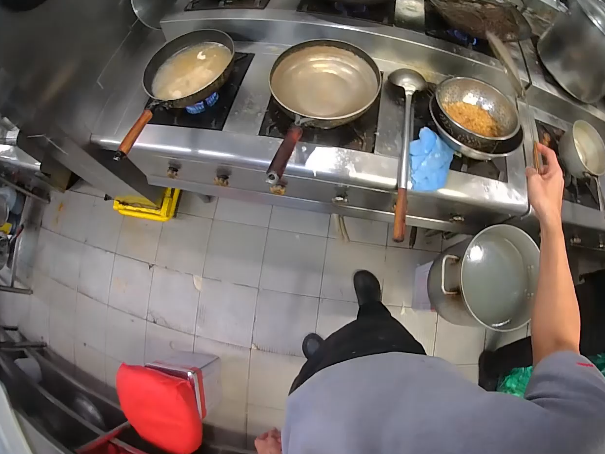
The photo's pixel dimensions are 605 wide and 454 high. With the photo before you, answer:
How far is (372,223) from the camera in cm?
143.7

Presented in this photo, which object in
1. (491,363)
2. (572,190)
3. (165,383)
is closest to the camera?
(572,190)

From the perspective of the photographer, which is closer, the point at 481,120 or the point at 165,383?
the point at 481,120

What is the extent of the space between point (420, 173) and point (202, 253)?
1.127 m

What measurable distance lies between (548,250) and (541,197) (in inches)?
3.57

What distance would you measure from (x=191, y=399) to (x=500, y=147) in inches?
50.81

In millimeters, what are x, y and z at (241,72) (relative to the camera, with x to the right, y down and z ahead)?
(-203, -449, 800)

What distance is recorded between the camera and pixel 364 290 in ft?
4.452

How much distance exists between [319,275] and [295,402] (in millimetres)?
995

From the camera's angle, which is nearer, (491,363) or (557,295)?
(557,295)

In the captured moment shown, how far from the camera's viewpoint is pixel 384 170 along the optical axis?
72.6 cm

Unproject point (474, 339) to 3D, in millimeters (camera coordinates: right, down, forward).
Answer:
(855, 601, 1287)

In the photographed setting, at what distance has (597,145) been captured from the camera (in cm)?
60.0

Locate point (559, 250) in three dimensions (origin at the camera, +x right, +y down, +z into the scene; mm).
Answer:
(402, 44, 345)

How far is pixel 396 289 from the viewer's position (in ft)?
4.522

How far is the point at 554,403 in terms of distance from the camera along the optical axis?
0.527 ft

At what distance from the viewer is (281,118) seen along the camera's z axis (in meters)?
0.746

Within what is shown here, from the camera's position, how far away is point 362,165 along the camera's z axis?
72.8 centimetres

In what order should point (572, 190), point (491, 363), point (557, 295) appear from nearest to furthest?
point (557, 295) < point (572, 190) < point (491, 363)

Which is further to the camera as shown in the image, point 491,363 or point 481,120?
point 491,363

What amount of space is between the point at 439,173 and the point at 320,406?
1.945 feet

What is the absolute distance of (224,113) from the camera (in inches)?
30.16

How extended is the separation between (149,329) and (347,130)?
4.294 ft
